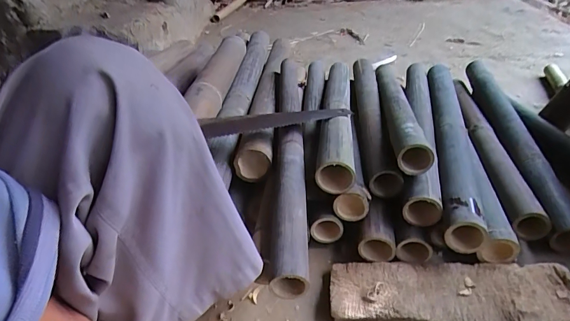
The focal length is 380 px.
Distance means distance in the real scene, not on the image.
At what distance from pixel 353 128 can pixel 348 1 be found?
0.750 m

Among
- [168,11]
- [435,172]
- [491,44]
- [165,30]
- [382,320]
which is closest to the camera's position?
[382,320]

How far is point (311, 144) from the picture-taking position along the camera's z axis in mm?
702

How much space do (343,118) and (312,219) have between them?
0.214 m

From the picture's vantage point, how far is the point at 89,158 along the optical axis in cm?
24.2

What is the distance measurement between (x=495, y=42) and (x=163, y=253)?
124.9cm

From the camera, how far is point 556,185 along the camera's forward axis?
2.155 feet

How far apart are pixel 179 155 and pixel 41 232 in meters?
0.107

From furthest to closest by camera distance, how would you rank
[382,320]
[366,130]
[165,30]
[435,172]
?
1. [165,30]
2. [366,130]
3. [435,172]
4. [382,320]

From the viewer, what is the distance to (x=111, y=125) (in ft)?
0.796

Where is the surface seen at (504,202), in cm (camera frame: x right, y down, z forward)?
(35.8, 6.9, 61.8)

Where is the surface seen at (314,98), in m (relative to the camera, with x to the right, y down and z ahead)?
(0.075, -0.157, 0.961)

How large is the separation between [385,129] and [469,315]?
1.060 feet

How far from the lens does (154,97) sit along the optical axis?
26.1 centimetres

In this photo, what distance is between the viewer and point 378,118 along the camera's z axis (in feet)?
2.455

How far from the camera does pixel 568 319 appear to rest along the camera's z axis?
50.2 centimetres

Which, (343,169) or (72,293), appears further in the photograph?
(343,169)

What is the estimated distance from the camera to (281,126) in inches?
27.31

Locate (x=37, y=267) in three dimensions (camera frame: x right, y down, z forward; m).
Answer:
(-0.142, 0.061, 0.217)

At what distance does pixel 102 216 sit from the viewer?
0.254 m

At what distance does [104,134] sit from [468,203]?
494 mm

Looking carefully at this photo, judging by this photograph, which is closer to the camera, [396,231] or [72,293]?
[72,293]

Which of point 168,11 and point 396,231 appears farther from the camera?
point 168,11
